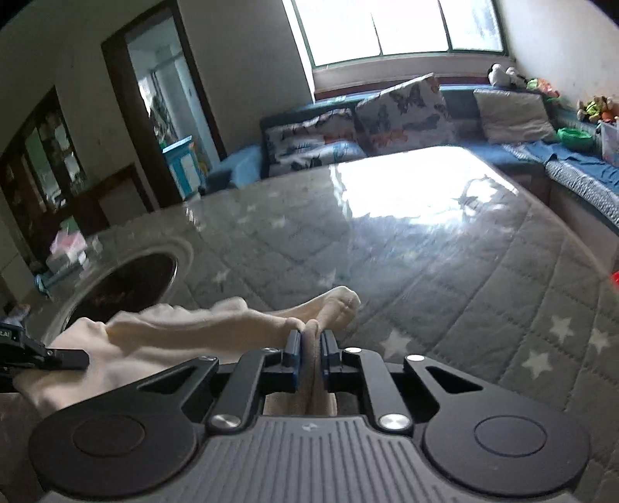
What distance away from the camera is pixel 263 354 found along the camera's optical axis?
3.85 inches

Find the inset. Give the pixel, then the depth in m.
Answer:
(127,286), 0.383 m

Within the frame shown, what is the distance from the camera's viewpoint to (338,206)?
395 millimetres

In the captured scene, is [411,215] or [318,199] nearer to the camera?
[411,215]

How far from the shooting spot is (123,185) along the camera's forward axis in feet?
7.294

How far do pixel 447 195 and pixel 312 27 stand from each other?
2741 millimetres

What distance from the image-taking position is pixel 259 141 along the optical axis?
2.046 meters

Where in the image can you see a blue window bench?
(561,163)

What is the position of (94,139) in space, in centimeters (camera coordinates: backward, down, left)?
(-202.5, -127.6, 212.6)

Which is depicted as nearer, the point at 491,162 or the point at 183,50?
the point at 491,162

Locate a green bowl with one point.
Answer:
(574,136)

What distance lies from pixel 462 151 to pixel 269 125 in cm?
173.7

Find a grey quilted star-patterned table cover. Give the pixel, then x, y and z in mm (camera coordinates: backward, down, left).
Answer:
(464,279), at (-220, 9, -131)

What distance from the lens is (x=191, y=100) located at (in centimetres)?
356.3

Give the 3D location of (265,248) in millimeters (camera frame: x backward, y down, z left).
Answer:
(-347, -24, 54)

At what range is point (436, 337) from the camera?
0.185 meters

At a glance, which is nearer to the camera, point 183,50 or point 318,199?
point 318,199

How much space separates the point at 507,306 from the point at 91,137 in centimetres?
324.4

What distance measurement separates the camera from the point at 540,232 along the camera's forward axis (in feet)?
0.765

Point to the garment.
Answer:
[201,329]

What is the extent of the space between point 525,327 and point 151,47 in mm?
4826

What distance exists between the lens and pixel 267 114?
6.314 feet
